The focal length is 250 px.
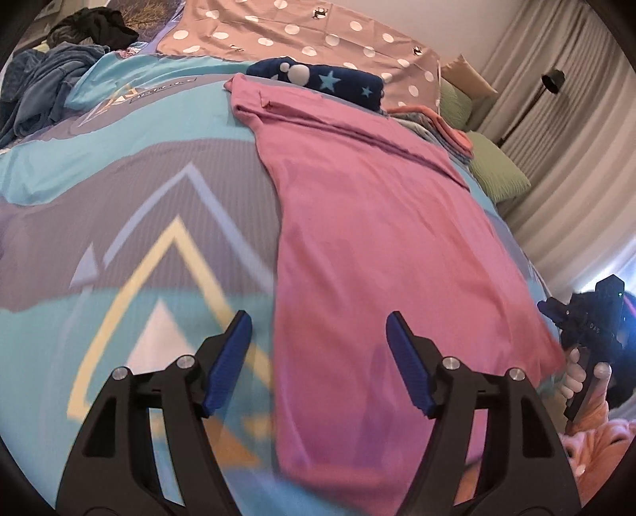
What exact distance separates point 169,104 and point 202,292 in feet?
1.179

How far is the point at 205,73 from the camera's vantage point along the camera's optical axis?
485 millimetres

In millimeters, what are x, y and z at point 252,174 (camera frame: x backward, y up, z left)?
(-191, 64, 54)

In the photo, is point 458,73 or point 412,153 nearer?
point 412,153

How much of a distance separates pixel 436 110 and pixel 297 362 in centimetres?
148.3

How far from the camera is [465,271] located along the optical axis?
196mm

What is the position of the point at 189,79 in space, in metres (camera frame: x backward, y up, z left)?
(-0.388, 0.386, 0.286)

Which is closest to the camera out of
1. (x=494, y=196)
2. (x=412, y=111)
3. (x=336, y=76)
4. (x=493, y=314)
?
(x=493, y=314)

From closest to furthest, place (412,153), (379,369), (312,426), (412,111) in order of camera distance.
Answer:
(312,426) < (379,369) < (412,153) < (412,111)

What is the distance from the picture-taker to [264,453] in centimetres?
8.0

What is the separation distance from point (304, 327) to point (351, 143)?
0.803 feet

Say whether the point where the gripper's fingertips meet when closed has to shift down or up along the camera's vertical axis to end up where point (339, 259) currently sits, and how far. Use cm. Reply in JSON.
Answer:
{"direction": "up", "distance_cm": 3.0}

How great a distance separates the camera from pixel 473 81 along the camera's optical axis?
1034 millimetres

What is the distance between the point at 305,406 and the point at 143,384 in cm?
7.2

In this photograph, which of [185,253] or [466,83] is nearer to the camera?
[185,253]

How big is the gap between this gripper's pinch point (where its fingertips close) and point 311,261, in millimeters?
34

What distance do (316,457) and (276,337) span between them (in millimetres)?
64

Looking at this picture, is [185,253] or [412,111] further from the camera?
[412,111]

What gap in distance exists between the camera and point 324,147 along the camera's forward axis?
9.85 inches

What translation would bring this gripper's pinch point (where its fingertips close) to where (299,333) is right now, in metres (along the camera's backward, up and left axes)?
(0.010, -0.007, 0.009)

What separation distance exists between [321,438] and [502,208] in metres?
1.513

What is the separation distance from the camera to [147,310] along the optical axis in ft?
0.340

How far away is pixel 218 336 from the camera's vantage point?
9.0 centimetres

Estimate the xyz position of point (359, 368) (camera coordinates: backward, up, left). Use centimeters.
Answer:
(-11.6, -6.1, -2.2)

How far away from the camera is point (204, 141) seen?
20.6 centimetres

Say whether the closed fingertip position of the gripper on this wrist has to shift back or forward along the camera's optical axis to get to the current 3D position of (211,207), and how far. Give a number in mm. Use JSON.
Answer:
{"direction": "forward", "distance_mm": 27}

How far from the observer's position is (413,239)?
0.200 meters
